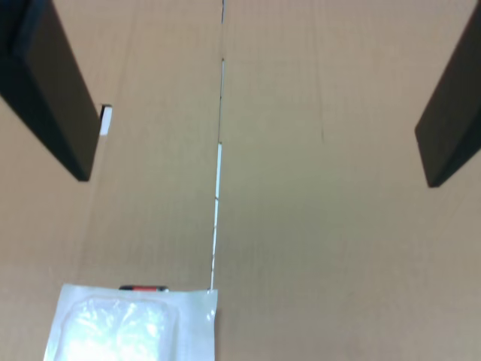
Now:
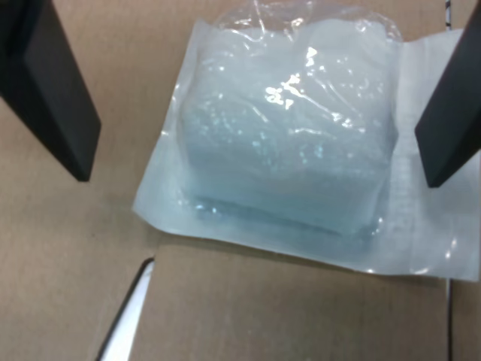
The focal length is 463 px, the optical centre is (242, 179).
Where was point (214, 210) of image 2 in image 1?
out of view
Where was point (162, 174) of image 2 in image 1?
out of view
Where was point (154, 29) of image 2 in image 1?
[39, 280]
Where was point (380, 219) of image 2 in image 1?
out of view
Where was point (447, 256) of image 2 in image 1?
out of view
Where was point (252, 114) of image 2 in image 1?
out of view
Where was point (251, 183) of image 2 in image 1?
out of view
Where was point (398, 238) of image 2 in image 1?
out of view
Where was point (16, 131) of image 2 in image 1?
out of view
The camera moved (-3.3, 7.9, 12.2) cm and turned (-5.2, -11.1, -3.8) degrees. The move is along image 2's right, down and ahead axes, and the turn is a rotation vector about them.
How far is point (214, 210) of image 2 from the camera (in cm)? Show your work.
In image 1: out of view, so can't triangulate
Depth by eye ≈ 12.9 cm
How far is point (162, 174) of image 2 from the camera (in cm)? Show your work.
In image 1: out of view, so can't triangulate
Depth by eye ≈ 13.4 cm
